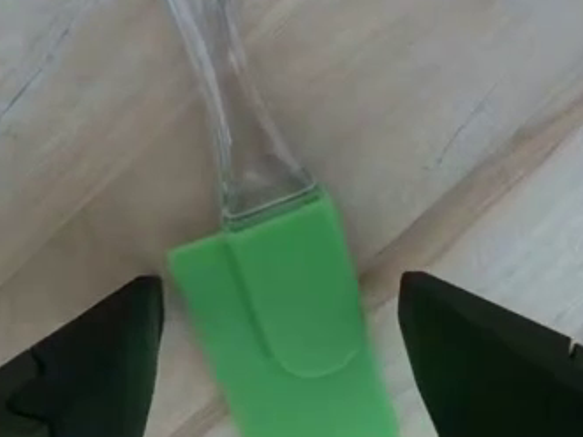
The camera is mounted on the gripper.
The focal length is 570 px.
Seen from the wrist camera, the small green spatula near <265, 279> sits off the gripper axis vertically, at 1.2 centimetres up.
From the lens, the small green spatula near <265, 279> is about 9.1 centimetres away.
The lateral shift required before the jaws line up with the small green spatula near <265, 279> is 0.3 centimetres left.
